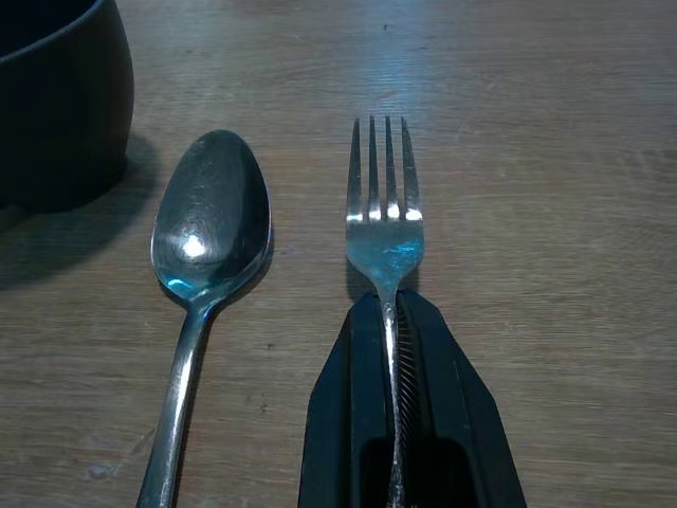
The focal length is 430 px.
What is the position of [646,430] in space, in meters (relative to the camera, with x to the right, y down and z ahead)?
(0.073, 0.043, 0.100)

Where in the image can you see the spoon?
[207, 238]

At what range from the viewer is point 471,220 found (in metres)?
0.143

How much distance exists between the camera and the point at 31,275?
0.459 feet

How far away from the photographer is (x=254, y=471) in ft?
0.325

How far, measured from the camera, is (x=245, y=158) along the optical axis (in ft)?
0.479

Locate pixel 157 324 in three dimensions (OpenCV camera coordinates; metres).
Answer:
(-0.052, 0.022, 0.124)

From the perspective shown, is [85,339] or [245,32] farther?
[245,32]

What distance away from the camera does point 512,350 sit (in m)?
0.114

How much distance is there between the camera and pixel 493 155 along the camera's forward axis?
165 millimetres

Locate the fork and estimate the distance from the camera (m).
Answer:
[385, 246], 0.113 m

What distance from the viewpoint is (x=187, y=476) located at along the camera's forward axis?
0.327 ft

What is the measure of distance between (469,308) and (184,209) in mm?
91

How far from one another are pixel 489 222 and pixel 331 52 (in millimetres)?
134

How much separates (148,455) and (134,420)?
0.033 feet

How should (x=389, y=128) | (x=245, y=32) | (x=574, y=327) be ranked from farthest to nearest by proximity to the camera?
(x=245, y=32) > (x=389, y=128) > (x=574, y=327)

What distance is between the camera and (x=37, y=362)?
0.395 feet

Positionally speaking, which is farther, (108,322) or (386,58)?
(386,58)

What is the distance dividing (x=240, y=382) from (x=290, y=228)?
5.4cm
